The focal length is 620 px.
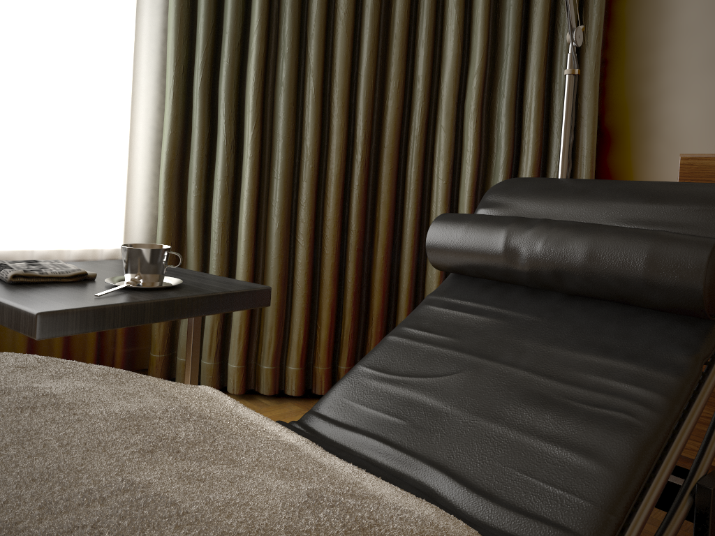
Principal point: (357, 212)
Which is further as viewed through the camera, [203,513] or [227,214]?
[227,214]

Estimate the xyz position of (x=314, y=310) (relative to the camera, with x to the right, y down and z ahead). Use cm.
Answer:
(-15, 35, 221)

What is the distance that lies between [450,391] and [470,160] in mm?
1201

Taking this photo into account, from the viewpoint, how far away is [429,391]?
1070 millimetres

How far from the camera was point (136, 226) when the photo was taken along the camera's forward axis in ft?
7.15

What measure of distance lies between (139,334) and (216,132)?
0.78 metres

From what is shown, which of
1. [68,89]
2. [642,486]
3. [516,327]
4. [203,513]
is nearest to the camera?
[203,513]

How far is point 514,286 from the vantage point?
126 centimetres

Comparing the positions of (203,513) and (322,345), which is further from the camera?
(322,345)

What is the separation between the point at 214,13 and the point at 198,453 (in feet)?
6.05

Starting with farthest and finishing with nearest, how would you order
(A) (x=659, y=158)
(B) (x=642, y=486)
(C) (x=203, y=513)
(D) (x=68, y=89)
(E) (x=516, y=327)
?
(A) (x=659, y=158), (D) (x=68, y=89), (E) (x=516, y=327), (B) (x=642, y=486), (C) (x=203, y=513)

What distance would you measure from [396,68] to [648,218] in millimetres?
1185

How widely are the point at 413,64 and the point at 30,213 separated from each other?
1.36m

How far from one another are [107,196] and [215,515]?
188 cm

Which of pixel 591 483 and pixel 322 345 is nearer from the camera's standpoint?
pixel 591 483

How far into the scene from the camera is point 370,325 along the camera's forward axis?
7.26ft

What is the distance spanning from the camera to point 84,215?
208 cm

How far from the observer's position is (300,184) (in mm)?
2132

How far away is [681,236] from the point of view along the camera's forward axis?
1.00 meters

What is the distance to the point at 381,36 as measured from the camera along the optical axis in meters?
2.21

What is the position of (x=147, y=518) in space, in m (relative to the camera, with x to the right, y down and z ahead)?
(-0.14, 0.20, 0.41)

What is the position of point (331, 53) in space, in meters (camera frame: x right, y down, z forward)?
(-0.09, -0.56, 2.19)

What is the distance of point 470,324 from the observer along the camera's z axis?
1.20 m
